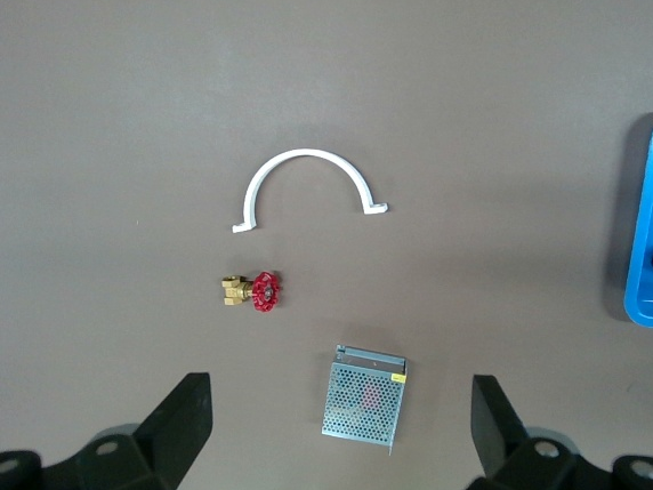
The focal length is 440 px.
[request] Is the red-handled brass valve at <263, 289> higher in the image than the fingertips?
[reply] Yes
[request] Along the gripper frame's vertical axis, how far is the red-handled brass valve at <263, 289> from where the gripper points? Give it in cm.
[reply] Down by 4.6 cm
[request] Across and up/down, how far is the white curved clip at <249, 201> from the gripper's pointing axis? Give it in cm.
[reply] Left by 14.2 cm; up by 6.6 cm
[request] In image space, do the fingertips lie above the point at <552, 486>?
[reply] Yes
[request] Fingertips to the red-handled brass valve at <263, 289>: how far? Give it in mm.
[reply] 419 mm
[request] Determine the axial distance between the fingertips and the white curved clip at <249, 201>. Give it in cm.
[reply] 40.4 cm
